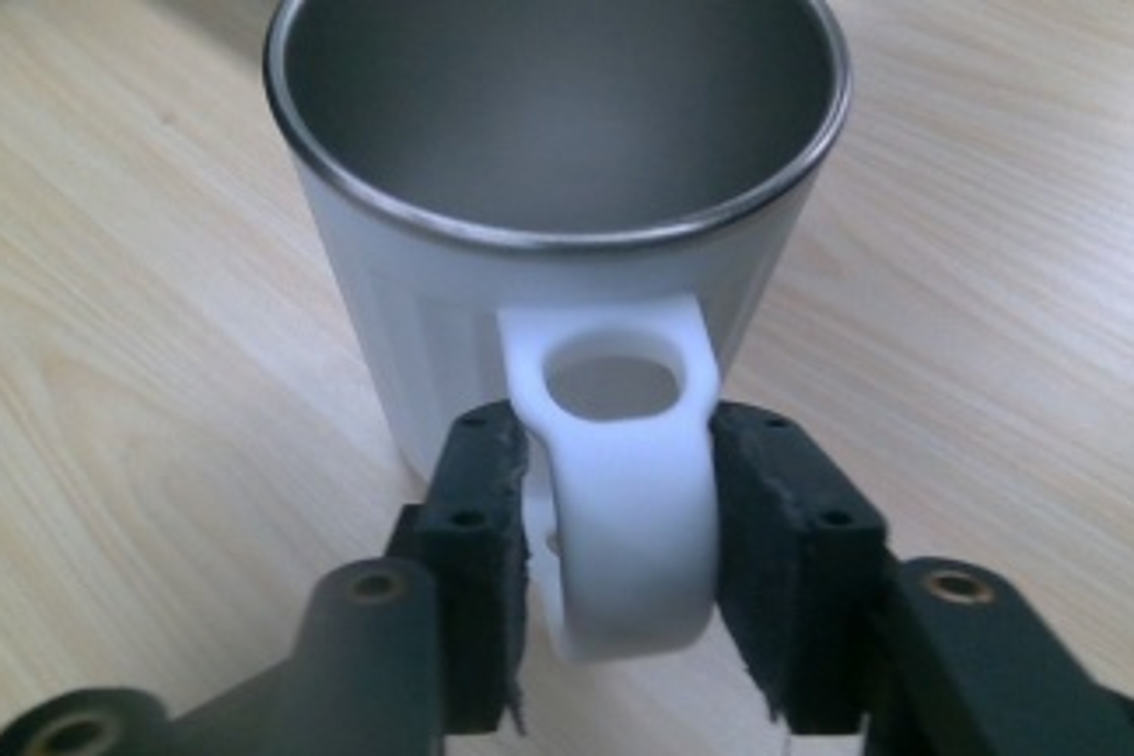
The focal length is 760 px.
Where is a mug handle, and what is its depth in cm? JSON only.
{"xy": [596, 498], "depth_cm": 8.8}
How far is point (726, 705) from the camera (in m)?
0.16
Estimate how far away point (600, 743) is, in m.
0.16
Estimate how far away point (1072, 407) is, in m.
0.20
